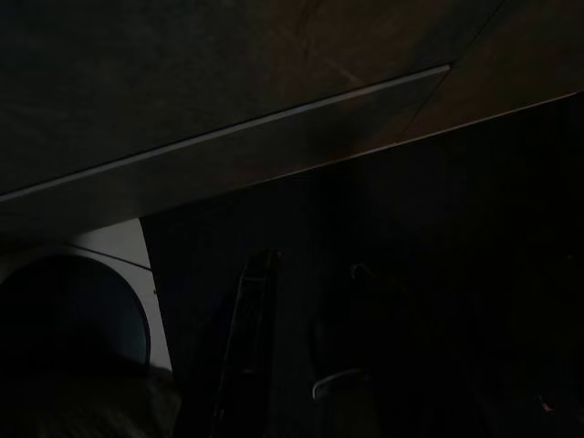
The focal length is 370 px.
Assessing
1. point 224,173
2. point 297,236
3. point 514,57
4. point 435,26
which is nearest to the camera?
point 435,26

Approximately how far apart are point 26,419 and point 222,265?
33.6 centimetres

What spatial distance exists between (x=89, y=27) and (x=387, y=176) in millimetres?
538

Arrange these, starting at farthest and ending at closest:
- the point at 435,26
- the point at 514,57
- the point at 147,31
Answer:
the point at 514,57 > the point at 435,26 > the point at 147,31

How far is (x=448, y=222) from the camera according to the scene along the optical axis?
63.7cm

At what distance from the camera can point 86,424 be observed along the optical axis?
1.565 feet

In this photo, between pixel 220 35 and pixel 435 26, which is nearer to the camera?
pixel 220 35

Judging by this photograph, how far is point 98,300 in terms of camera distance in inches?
25.84

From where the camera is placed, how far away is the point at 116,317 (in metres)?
0.655

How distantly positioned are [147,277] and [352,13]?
0.591m

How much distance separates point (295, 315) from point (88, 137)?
464 millimetres

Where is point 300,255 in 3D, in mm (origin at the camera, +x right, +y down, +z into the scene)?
(13, 70, 653)

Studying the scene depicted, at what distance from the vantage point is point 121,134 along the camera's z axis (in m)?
0.299

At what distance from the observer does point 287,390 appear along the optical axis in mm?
643

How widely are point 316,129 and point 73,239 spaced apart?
529mm

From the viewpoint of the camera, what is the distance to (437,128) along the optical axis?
1.863 ft

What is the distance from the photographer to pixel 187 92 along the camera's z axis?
10.38 inches

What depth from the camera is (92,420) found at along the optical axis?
48.6 centimetres

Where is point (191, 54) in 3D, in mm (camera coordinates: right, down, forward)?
(-62, -99, 222)

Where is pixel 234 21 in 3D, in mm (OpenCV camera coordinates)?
(-33, -109, 204)

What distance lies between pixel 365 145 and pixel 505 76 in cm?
19.6

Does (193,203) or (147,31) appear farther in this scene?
(193,203)
